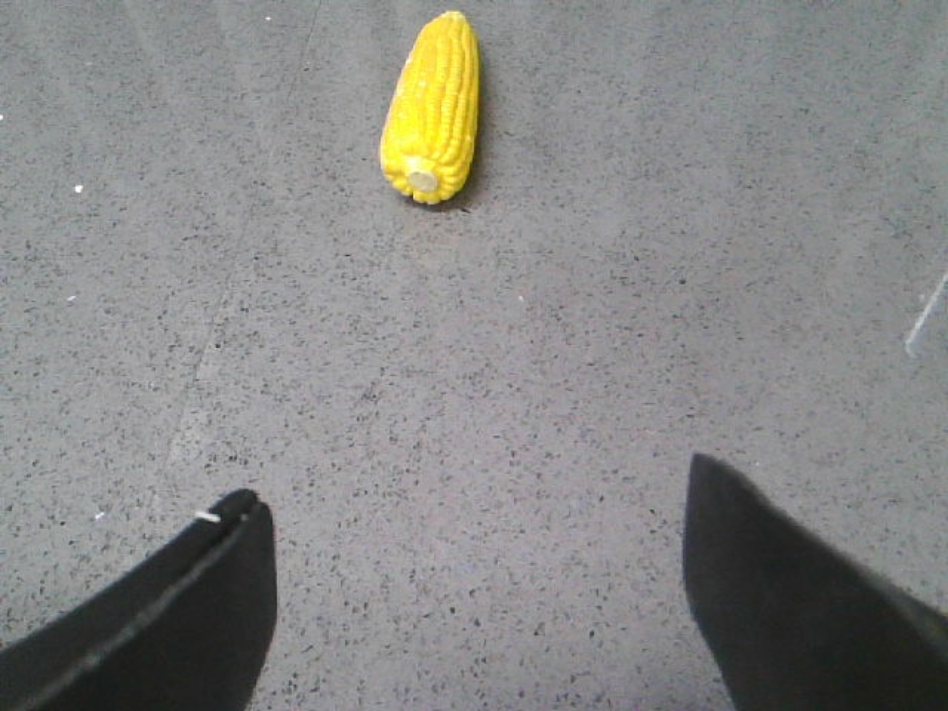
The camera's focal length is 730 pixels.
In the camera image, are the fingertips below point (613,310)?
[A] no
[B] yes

B

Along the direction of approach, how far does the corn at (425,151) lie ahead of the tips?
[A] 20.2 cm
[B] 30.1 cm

B

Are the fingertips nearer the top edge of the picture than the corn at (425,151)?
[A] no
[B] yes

A

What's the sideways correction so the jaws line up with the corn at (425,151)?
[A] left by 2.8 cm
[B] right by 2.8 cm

A

